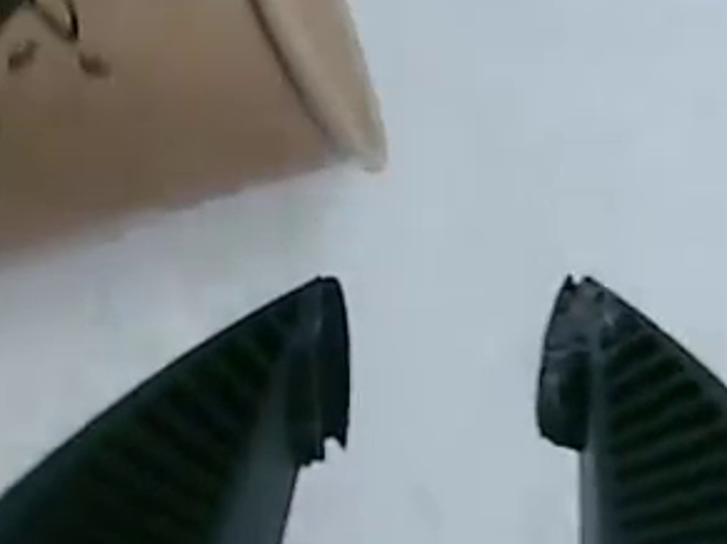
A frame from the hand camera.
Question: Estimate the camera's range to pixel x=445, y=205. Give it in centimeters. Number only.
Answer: 22.8

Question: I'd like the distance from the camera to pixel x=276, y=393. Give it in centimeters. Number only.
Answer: 11.9

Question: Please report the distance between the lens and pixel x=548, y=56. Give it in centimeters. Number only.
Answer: 21.9

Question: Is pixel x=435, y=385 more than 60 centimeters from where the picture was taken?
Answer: no

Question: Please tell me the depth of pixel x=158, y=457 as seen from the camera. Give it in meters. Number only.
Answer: 0.106

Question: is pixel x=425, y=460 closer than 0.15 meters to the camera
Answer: no

